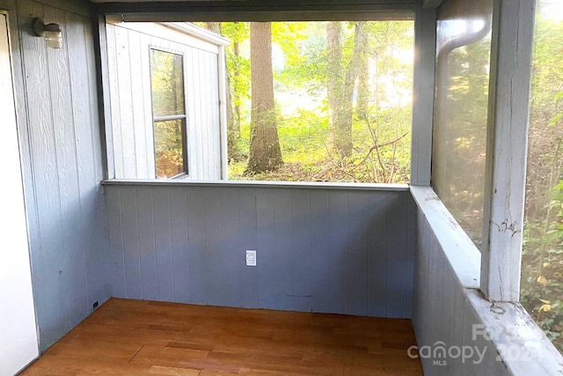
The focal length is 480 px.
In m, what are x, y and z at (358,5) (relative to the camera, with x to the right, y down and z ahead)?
(0.51, -1.21, 3.20)

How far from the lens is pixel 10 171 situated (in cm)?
266

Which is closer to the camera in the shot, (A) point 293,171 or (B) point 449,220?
(B) point 449,220

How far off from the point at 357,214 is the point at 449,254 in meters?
1.43

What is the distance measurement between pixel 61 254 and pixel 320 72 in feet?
16.5

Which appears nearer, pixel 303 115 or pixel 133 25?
pixel 133 25

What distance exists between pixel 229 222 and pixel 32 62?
163 centimetres

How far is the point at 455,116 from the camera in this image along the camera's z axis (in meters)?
2.48

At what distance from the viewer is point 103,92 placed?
354 centimetres

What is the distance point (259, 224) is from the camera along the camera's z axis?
3508 millimetres

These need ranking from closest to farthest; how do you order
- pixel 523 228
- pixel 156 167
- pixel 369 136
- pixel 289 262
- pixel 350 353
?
pixel 523 228
pixel 350 353
pixel 289 262
pixel 156 167
pixel 369 136

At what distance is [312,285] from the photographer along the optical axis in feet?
11.5

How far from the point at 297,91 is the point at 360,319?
4.69 metres

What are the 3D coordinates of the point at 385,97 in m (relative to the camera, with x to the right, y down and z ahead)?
(1.42, -1.24, 6.56)

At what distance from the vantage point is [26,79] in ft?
9.14

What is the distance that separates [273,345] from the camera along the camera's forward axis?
3.03m

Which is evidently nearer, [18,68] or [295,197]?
[18,68]

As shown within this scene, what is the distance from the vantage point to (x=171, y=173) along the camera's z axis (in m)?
4.92

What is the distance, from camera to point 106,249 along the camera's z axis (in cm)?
369

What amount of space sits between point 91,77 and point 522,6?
9.66 ft

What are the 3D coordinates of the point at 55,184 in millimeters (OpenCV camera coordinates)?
(-1447, -23, 3084)

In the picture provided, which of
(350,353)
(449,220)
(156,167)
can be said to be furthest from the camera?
(156,167)

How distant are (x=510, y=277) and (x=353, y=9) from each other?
230 cm
